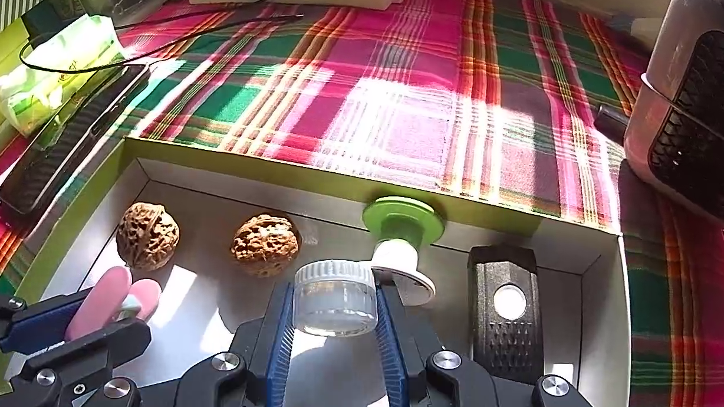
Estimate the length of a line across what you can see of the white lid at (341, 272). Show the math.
Physical size ≈ 2.4 cm
Edges: (296, 271), (373, 273)
Size in pixels = √((373 − 296)² + (273 − 271)²) = 77 px
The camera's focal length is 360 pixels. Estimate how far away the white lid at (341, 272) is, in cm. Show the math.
Depth = focal length × physical size / size in pixels = 360 × 2.4 / 77 = 11.2 cm
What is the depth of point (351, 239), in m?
0.160
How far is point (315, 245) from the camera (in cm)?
16.1
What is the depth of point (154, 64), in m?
0.287
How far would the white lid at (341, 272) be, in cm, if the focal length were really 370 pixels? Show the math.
Depth = focal length × physical size / size in pixels = 370 × 2.4 / 77 = 11.5 cm
